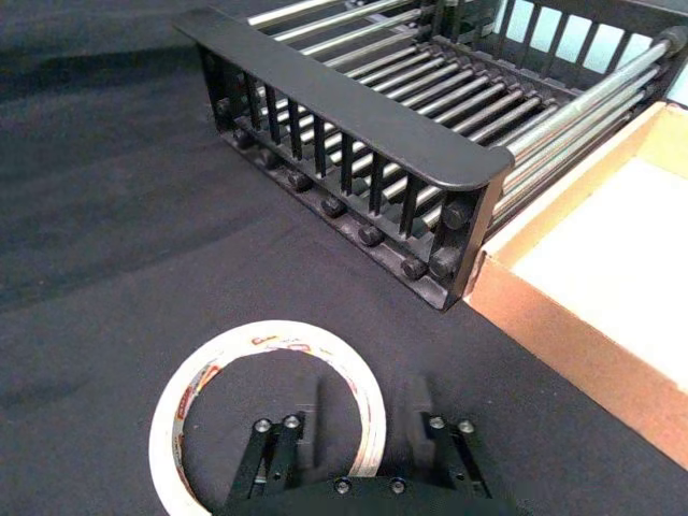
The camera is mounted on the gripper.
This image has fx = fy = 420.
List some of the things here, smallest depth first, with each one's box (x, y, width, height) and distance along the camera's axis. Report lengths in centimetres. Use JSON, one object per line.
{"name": "black metal dish rack", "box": [175, 0, 513, 310], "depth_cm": 15.1}
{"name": "white tape roll", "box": [149, 320, 237, 196], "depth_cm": 15.3}
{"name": "cardboard box", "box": [465, 103, 223, 366], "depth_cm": 22.7}

